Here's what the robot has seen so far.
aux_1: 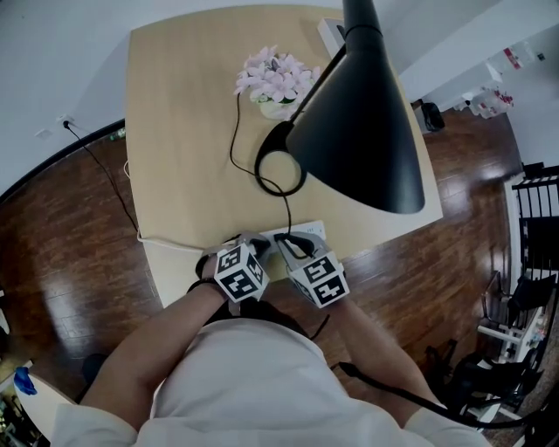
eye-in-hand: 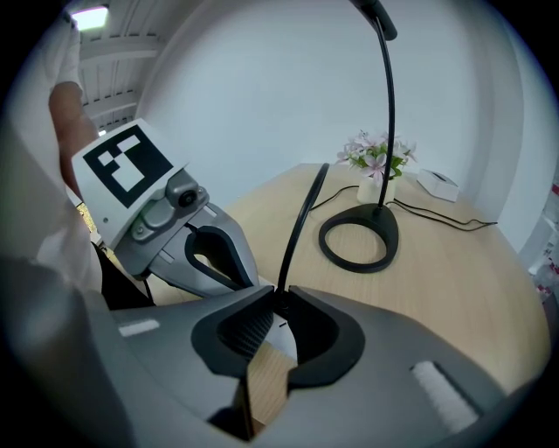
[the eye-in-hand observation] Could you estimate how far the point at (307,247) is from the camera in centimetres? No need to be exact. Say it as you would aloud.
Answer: twenty-four centimetres
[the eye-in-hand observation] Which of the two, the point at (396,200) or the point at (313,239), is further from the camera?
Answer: the point at (396,200)
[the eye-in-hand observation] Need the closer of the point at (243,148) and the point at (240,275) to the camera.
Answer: the point at (240,275)
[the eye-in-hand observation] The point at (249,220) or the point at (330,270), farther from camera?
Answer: the point at (249,220)
